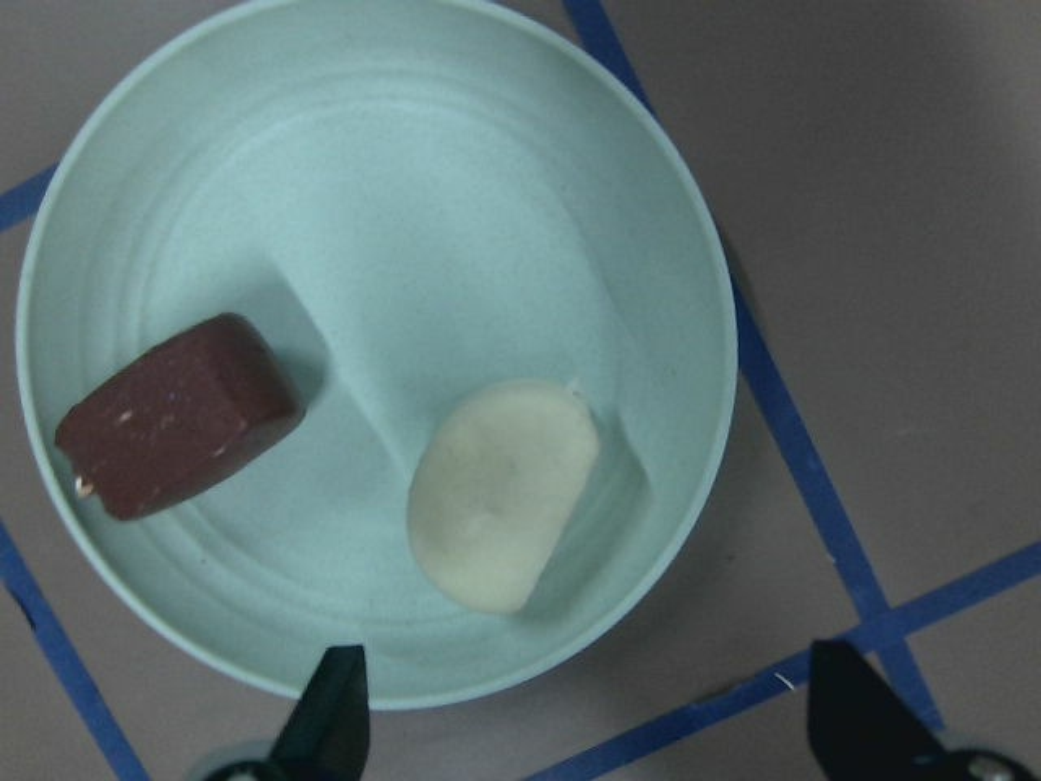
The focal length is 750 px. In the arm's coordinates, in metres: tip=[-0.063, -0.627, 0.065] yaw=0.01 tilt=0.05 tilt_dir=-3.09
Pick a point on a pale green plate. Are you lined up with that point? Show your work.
Pale green plate: pixel (431, 199)
Where the gripper would land: (578, 580)
Error right in the image: about -0.040 m
Error up in the image: about 0.106 m
Image right, in the arm's axes = (cos(yaw), sin(yaw)) = (cos(0.01), sin(0.01)) = (1.000, 0.010)
Image up, in the arm's axes = (-sin(yaw), cos(yaw)) = (-0.010, 1.000)
Move = error right * image right + error up * image up = -0.040 * (1.000, 0.010) + 0.106 * (-0.010, 1.000) = (-0.041, 0.106) m
New position = tip + move = (-0.063, -0.627) + (-0.041, 0.106) = (-0.104, -0.521) m
Distance to move = sqrt((-0.041)^2 + 0.106^2) = 0.114 m
Lined up (within 0.02 m)? 0.114 >= 0.02, so no
